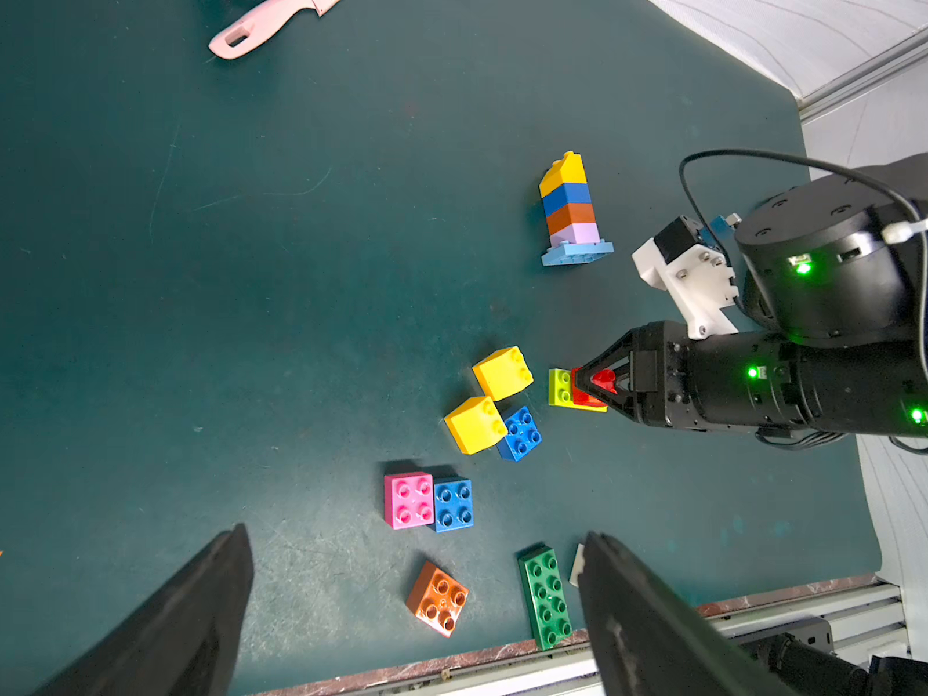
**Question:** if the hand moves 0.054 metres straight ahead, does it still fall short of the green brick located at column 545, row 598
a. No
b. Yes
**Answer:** b

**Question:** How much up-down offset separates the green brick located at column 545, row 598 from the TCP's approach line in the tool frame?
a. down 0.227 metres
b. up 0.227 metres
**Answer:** a

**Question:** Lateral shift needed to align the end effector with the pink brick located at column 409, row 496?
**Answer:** Left 0.005 metres.

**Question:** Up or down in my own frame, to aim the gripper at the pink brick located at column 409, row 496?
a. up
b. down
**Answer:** b

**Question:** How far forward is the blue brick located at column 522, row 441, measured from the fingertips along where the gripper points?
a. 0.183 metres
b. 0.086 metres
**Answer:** a

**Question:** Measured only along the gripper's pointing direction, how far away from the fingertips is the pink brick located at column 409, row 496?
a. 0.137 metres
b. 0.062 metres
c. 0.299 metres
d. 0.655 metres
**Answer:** a

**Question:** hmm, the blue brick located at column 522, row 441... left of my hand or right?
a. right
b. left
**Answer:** a

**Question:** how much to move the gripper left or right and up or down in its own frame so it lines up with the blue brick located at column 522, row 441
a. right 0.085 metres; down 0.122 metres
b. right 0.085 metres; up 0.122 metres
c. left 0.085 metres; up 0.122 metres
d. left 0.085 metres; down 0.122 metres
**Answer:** a

